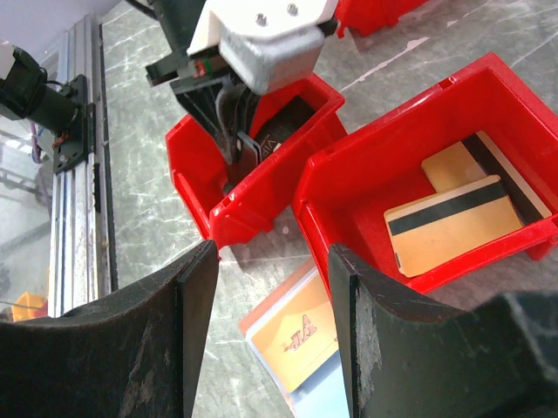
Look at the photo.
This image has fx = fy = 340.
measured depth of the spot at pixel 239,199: 274 mm.
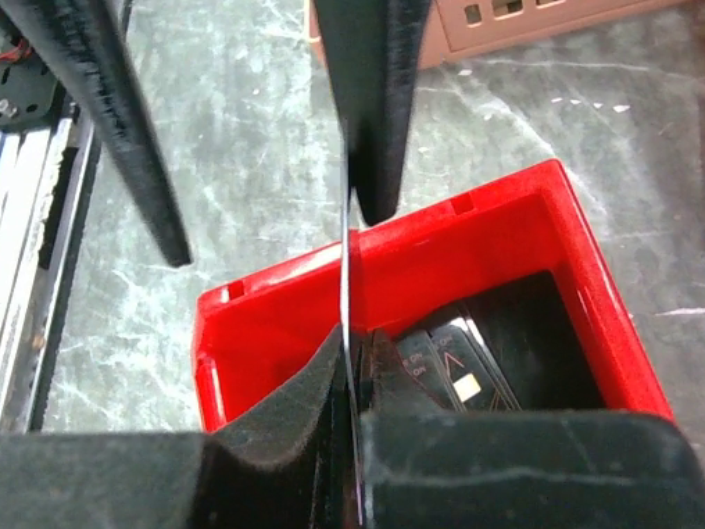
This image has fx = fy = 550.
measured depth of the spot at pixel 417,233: 188 mm.
